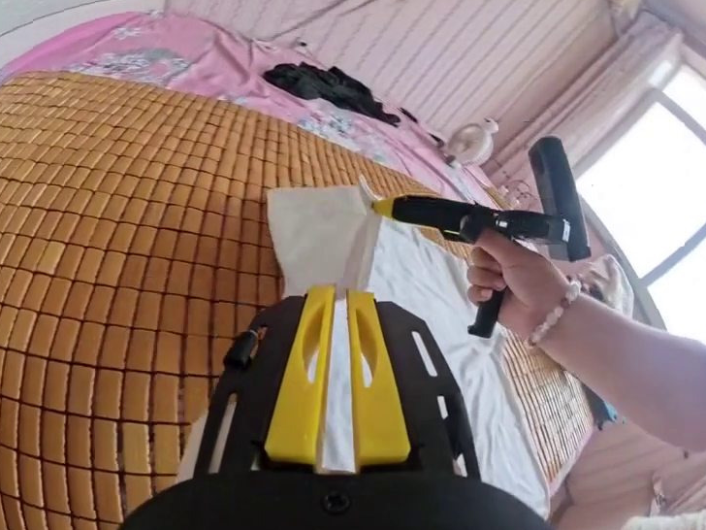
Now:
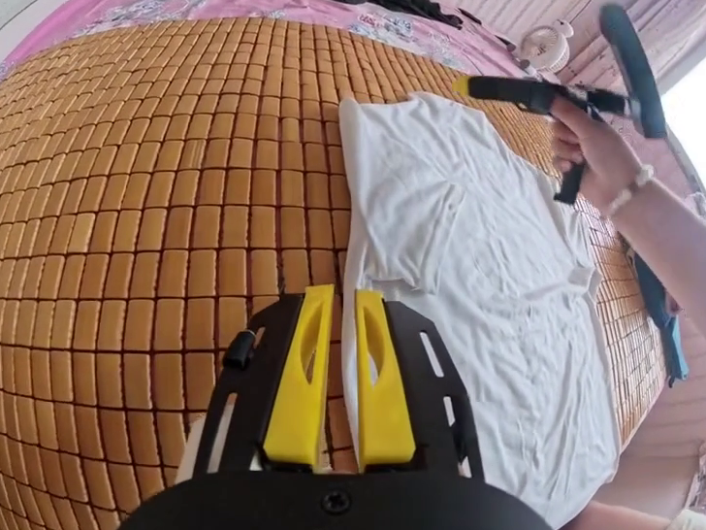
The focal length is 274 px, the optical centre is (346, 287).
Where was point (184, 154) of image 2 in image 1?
[146, 213]
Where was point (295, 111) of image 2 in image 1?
[240, 192]
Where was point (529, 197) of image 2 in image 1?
[436, 274]
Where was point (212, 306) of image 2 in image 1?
[153, 338]
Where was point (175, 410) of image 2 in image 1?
[111, 419]
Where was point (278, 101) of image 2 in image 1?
[228, 182]
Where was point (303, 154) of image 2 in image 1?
[241, 228]
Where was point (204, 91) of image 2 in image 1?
[170, 162]
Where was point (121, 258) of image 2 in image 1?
[82, 286]
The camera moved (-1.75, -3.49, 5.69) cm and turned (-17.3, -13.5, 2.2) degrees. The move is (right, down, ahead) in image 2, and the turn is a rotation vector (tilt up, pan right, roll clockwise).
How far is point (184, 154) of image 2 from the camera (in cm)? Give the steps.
Match in image 1: (146, 213)
Lens distortion: too large to triangulate
Depth by eye: about 23.9 cm
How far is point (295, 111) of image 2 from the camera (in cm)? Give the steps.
Match in image 1: (240, 192)
Lens distortion: too large to triangulate
Depth by eye: about 29.9 cm
